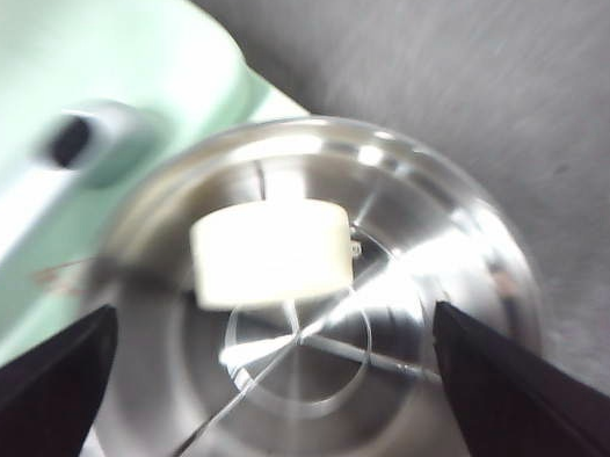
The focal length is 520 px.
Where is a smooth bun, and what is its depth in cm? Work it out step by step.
Location: (268, 251)
Edge pixels: (269, 200), (280, 303)
Size in pixels = √((280 - 269)² + (303 - 200)²) = 104 px
Actual size ≈ 3.7 cm
Distance = focal length × actual size / size in pixels = 520 × 3.7 / 104 = 18.5 cm
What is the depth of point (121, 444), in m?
0.17
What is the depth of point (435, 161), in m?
0.17
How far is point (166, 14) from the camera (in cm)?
24.3
